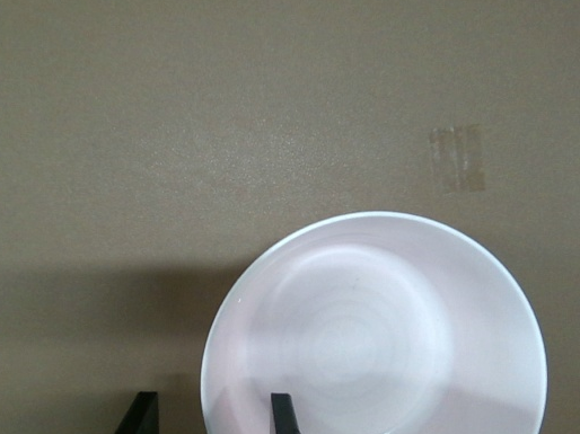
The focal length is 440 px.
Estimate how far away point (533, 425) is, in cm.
15.1
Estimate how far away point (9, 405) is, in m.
0.19
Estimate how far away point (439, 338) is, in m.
0.19
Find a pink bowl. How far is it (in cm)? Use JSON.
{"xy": [384, 348], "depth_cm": 19.3}
